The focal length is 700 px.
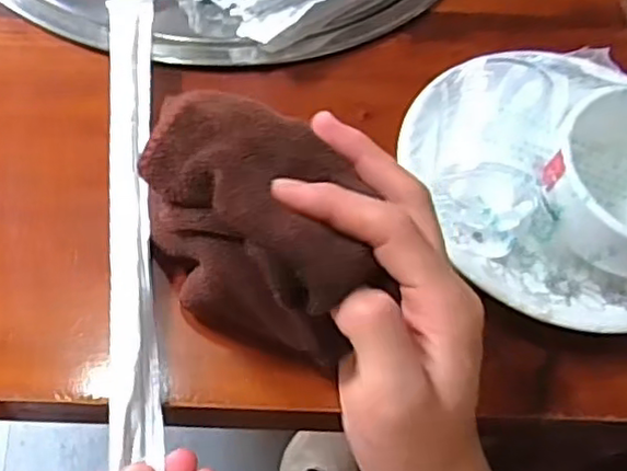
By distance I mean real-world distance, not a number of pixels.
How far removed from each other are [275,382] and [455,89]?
17.6 centimetres

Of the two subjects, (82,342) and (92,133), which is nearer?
(82,342)

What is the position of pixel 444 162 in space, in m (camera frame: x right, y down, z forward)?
(0.061, -0.035, 0.366)

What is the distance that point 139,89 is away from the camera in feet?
1.220

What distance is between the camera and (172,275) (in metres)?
0.344

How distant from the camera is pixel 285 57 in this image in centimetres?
42.6

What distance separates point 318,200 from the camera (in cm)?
27.1

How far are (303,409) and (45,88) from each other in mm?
231

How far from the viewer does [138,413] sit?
0.991 ft

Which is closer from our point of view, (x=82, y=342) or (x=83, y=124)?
(x=82, y=342)

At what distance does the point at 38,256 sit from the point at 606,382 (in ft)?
0.913

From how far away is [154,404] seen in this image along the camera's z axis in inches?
12.11

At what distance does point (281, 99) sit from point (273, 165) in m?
0.142

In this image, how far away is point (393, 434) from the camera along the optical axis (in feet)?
0.848

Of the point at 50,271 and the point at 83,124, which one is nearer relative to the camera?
the point at 50,271

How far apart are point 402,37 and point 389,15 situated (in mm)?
17

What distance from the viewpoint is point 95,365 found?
31.3 cm

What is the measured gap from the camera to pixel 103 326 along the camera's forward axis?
0.323 m

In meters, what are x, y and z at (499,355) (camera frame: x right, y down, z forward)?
(0.084, 0.057, 0.356)

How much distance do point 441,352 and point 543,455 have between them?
64.0 centimetres

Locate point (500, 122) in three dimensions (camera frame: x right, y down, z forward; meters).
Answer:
(0.084, -0.053, 0.358)
